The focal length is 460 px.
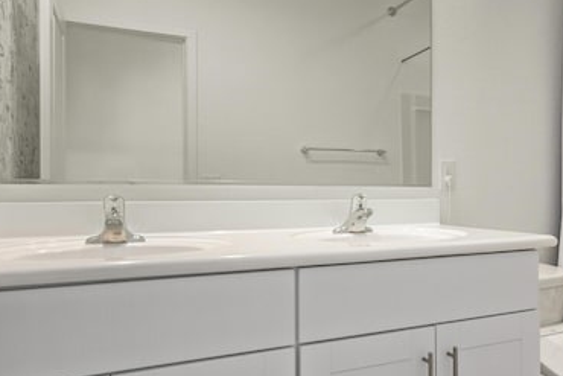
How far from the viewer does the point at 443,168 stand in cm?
167

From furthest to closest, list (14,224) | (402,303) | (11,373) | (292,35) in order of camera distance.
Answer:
(292,35) > (14,224) > (402,303) > (11,373)

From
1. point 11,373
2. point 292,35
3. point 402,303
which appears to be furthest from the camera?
point 292,35

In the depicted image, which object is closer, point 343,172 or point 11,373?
point 11,373

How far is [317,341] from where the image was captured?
3.14ft

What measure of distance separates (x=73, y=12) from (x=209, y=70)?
15.0 inches

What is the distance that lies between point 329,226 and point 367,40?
0.65 meters

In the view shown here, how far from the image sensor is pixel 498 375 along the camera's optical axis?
113 cm

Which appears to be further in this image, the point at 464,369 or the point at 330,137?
the point at 330,137

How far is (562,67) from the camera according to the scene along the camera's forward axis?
1.87 metres

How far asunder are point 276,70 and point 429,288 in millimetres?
826

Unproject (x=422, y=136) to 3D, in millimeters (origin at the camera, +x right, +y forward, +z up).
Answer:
(513, 1648, 187)

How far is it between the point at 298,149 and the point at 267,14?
0.44 m

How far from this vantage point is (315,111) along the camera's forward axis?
1536mm

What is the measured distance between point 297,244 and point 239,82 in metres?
0.59

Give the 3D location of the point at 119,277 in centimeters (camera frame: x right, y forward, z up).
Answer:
(-27, 81, -15)

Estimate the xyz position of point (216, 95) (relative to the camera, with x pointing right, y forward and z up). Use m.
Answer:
(-0.19, 1.43, 0.28)

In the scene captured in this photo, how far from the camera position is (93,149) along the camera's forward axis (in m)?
1.32

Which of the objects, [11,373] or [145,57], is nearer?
[11,373]

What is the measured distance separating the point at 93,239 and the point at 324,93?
0.84 meters

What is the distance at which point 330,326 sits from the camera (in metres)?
0.97

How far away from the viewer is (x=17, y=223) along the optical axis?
4.02 ft

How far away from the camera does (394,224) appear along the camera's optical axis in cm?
159
